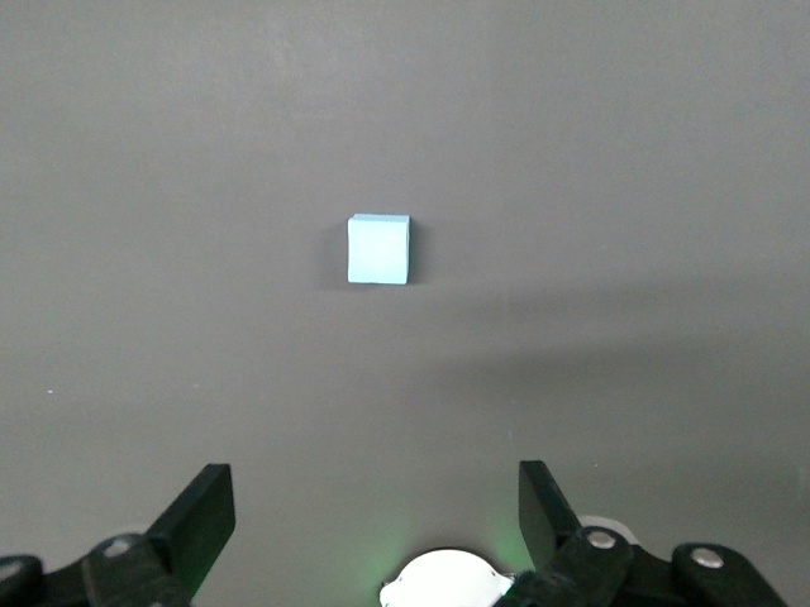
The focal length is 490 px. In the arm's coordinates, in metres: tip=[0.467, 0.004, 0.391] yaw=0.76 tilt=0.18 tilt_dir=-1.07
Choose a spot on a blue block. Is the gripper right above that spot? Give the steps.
Blue block: at (377, 237)
Going straight down, the gripper lands at: (415, 272)
Gap right in the picture ~ -0.035 m
Gap up in the picture ~ 0.047 m
Picture right, in the arm's axes = (cos(yaw), sin(yaw)) = (cos(0.76), sin(0.76)) = (0.725, 0.689)
Picture up, in the arm's axes = (-sin(yaw), cos(yaw)) = (-0.689, 0.725)
Move = gap right * picture right + gap up * picture up = -0.035 * (0.725, 0.689) + 0.047 * (-0.689, 0.725) = (-0.058, 0.010) m
Target = tip + move = (0.467, 0.004) + (-0.058, 0.010) = (0.409, 0.014) m
Distance to move = sqrt((-0.058)**2 + 0.010**2) = 0.059 m
Lined up (within 0.02 m)? 0.059 >= 0.02, so no
